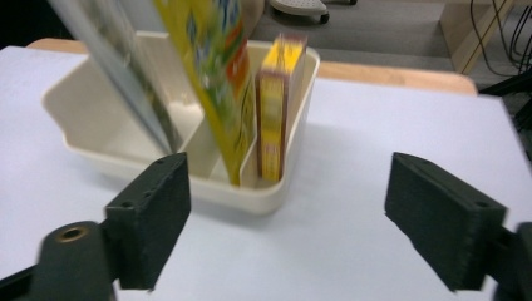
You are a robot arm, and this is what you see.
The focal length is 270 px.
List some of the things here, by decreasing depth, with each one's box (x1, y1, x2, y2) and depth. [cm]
1. black cable: [511, 6, 532, 56]; 127.7 cm
2. white plastic bin: [43, 34, 320, 214]; 29.4 cm
3. yellow snack bag: [153, 0, 256, 186]; 15.6 cm

